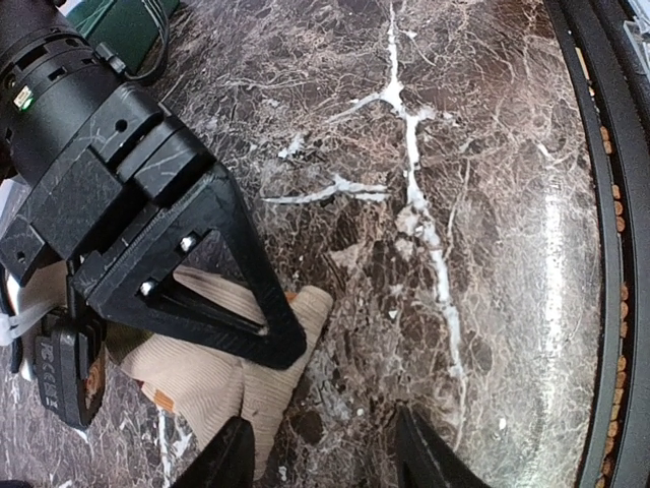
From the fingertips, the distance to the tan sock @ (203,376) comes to 0.101 m.
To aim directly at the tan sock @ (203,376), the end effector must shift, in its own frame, down.
